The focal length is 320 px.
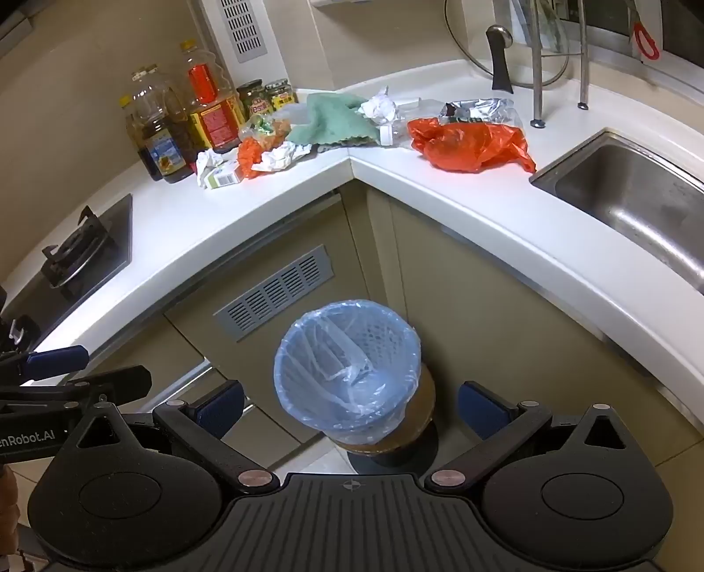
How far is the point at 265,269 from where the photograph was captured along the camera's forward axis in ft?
1.773

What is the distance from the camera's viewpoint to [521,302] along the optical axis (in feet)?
1.140

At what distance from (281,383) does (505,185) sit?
433 mm

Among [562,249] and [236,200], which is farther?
[236,200]

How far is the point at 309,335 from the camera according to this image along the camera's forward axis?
604mm

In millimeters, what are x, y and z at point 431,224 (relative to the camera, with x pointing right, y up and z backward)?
(115, 110, -441)

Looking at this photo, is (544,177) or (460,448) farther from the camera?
(460,448)

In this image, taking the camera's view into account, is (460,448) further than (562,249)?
Yes

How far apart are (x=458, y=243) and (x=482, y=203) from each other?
87 millimetres

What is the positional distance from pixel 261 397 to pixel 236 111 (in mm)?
661

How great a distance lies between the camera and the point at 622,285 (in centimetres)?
21.2

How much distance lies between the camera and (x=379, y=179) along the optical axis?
0.450 m

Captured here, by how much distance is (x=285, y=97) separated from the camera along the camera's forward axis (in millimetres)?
702

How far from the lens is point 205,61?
0.517 metres

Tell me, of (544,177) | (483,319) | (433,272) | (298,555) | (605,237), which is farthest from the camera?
(433,272)

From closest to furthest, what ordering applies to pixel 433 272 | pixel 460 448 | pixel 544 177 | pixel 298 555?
pixel 298 555 → pixel 544 177 → pixel 433 272 → pixel 460 448

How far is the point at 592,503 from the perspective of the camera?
39mm

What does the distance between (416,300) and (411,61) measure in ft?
1.958

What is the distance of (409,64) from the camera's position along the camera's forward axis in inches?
25.59

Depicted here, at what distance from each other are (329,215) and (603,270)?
0.431m

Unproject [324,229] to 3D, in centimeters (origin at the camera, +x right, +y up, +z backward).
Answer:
(-4.2, 12.9, -56.5)

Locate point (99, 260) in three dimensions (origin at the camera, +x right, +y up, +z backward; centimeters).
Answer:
(-48.2, 8.2, -49.7)

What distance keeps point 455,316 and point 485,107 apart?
36.9cm
